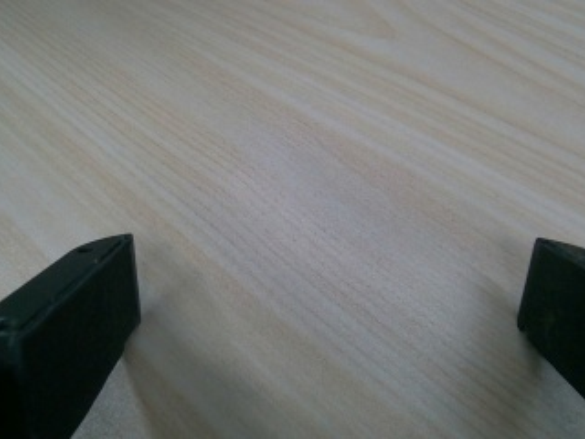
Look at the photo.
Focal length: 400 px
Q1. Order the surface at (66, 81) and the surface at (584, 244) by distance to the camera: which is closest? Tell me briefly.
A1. It looks like the surface at (584, 244) is nearer.

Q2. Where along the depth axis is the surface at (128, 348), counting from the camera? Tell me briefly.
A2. Looks like 9.3 centimeters.

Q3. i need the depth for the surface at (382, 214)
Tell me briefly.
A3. 11.0 centimeters, roughly.

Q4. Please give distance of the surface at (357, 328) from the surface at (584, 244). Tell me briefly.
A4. roughly 6.6 centimeters

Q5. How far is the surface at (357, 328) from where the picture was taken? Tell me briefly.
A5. Its depth is about 9.5 centimeters.

